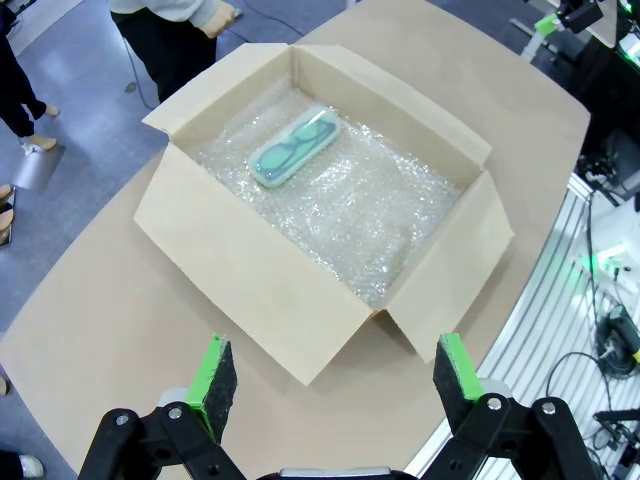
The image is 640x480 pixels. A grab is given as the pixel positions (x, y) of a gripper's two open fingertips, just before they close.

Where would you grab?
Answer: [[274, 132], [316, 164]]

